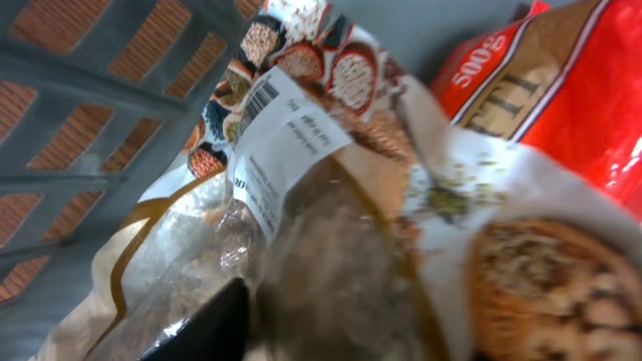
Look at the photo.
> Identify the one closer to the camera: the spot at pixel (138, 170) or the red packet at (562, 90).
The red packet at (562, 90).
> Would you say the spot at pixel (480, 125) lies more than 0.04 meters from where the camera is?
Yes.
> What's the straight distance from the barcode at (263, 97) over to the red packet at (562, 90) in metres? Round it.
Roughly 0.08 meters.
